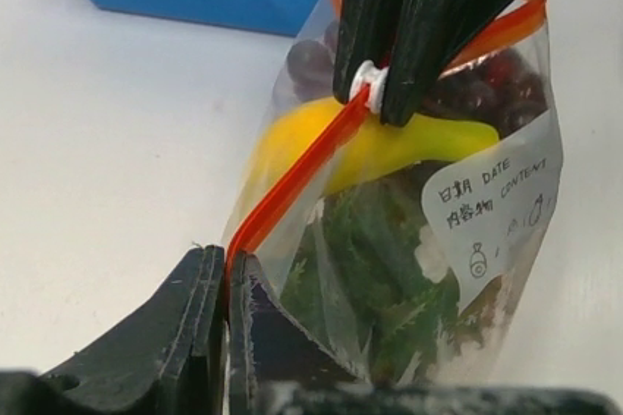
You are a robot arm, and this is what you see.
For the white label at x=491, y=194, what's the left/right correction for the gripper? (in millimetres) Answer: Close to 93 mm to the right.
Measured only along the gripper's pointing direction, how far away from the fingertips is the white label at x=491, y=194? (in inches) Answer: About 2.5 in along the axis.
